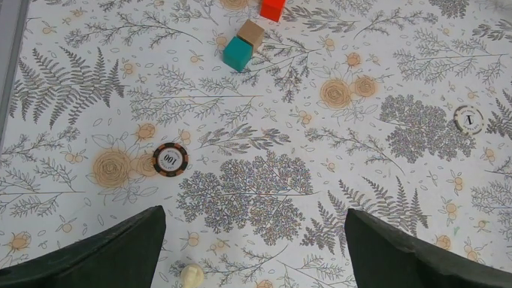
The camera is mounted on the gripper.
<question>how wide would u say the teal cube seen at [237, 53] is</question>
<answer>About 3.0 cm.</answer>
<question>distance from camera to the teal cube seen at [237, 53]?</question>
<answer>About 37.2 cm.</answer>
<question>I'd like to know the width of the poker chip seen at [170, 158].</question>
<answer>About 4.0 cm.</answer>
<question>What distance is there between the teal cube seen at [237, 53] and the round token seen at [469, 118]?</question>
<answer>About 30.7 cm.</answer>
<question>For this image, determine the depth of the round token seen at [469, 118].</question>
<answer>About 41.3 cm.</answer>
